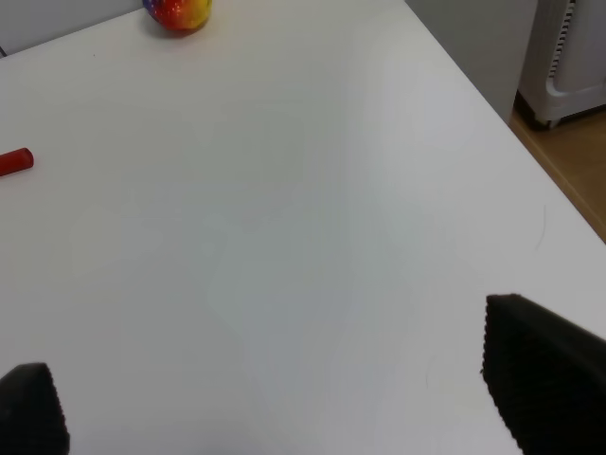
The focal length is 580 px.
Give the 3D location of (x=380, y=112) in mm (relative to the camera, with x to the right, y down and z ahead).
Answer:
(62, -96, 480)

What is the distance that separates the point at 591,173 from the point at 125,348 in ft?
3.756

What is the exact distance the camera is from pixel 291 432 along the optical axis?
316 mm

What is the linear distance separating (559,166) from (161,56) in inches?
38.28

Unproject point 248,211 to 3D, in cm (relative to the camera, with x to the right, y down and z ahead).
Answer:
(-4.2, -1.2, 42.5)

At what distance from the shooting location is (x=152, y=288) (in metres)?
0.392

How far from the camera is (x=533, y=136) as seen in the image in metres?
1.322

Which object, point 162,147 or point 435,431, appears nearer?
point 435,431

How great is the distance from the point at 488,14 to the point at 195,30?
0.463 m

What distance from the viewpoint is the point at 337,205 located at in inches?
16.49

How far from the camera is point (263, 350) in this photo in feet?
1.148

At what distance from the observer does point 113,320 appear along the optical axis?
0.380 m

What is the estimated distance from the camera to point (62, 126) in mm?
518

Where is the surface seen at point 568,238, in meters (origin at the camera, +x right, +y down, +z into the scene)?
(0.169, 0.007, 0.374)

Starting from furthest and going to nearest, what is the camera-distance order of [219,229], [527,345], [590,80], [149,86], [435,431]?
[590,80]
[149,86]
[219,229]
[435,431]
[527,345]

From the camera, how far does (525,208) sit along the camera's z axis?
395 millimetres

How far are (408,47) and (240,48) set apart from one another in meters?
0.162

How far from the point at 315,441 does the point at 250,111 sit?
0.292 m

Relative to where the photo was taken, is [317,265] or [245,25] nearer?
[317,265]

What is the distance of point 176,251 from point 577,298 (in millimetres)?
262

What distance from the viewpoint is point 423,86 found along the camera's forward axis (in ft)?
1.620

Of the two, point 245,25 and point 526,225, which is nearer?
point 526,225

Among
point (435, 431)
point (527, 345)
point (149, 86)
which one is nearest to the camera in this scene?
point (527, 345)
